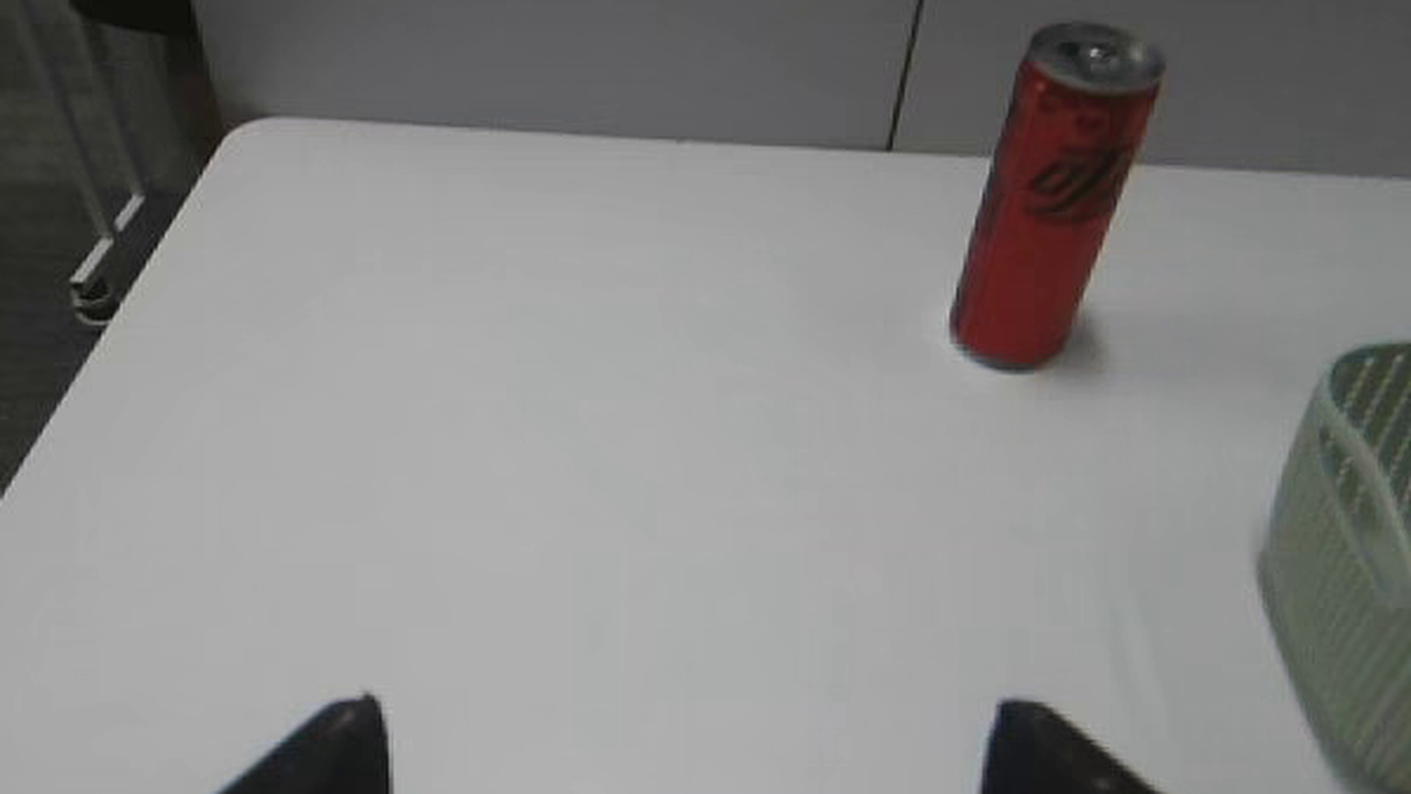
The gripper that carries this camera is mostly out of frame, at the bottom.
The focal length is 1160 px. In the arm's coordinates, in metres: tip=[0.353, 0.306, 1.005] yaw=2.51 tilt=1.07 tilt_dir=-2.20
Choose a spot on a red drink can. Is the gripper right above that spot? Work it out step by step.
Red drink can: at (1051, 196)
Spot straight below the gripper: below the picture
Error right in the picture ≈ 0.155 m
Error up in the picture ≈ 0.342 m
Picture right, in the arm's axes = (cos(yaw), sin(yaw)) = (cos(2.51), sin(2.51)) = (-0.807, 0.590)
Picture up, in the arm's axes = (-sin(yaw), cos(yaw)) = (-0.590, -0.807)
Move = error right × picture right + error up × picture up = 0.155 × (-0.807, 0.590) + 0.342 × (-0.590, -0.807) = (-0.327, -0.185) m
Target = tip + move = (0.353, 0.306) + (-0.327, -0.185) = (0.026, 0.121) m
Distance to move = √((-0.327)² + (-0.185)²) = 0.376 m
Lined up (within 0.02 m)? 0.376 ≥ 0.02, so no
